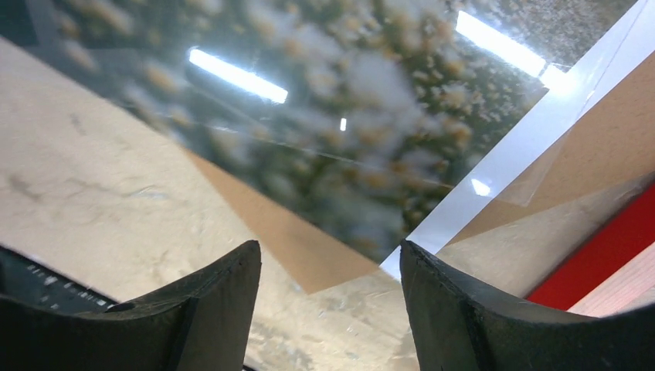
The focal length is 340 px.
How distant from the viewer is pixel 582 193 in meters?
0.140

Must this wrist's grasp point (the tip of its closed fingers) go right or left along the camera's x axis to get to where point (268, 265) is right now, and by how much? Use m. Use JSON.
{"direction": "left", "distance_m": 0.037}

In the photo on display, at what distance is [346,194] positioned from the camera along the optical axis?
163mm

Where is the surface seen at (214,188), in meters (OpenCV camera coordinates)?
(-0.063, -0.001, 0.178)

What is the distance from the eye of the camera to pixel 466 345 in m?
0.076

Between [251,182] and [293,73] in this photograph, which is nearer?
[293,73]

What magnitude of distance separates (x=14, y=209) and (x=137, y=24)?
0.176m

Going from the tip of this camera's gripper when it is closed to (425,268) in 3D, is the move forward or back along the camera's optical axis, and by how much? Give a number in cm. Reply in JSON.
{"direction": "back", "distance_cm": 4.0}

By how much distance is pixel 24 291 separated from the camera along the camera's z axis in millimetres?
272

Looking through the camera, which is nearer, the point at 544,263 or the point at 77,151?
the point at 544,263

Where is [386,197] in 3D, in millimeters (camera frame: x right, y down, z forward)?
(25, 3, 160)

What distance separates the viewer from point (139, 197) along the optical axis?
193 mm

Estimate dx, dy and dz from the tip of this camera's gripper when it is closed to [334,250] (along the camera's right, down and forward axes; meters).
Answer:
(0.003, 0.007, 0.036)

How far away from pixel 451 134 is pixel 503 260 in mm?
73

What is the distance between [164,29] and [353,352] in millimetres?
216

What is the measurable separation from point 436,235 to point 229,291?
0.341 ft

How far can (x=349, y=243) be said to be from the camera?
0.178m

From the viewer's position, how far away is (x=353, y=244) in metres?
0.178

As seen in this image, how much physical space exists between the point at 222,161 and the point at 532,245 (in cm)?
15.6

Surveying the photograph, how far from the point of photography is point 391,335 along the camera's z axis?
0.690 feet

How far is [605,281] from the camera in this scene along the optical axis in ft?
0.448

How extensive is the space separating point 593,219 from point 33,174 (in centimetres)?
30.1

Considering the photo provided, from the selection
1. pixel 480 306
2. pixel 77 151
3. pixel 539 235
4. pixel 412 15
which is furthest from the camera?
pixel 77 151

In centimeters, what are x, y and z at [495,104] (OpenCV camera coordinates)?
(6.2, -3.3, 12.9)

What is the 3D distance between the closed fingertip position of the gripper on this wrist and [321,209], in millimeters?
27

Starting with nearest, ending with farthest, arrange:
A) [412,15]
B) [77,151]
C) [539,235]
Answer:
1. [412,15]
2. [539,235]
3. [77,151]

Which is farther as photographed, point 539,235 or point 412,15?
point 539,235
